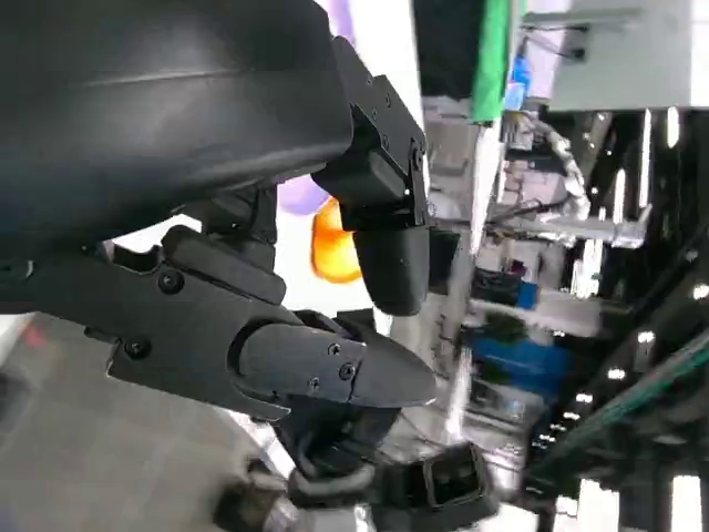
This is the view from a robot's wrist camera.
The camera sees point column 558, row 385 at a depth of 459 centimeters.
Relative to the camera, point column 86, row 430 sits at a depth of 104 centimeters.
From the look of it, point column 552, row 458 is 454 centimeters from the camera.
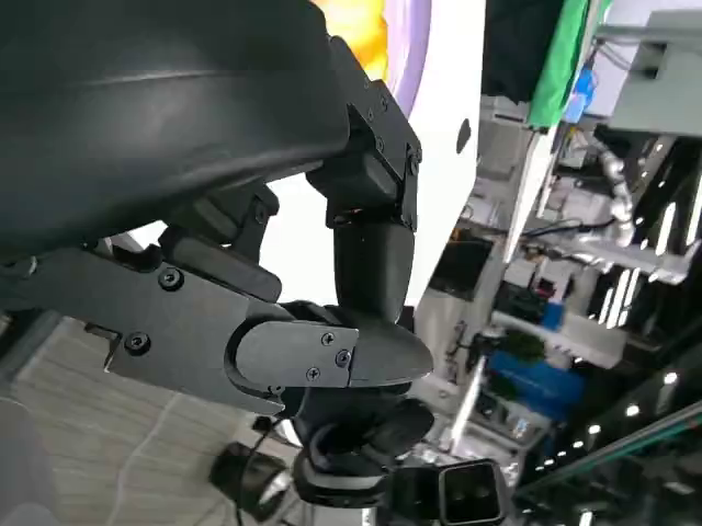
The camera sees point column 682, row 432 at a depth of 321 centimeters.
Relative to the camera, point column 110, row 486 sits at a depth of 120 centimeters.
From the look of it, point column 569, row 401 is 441 centimeters from the camera.
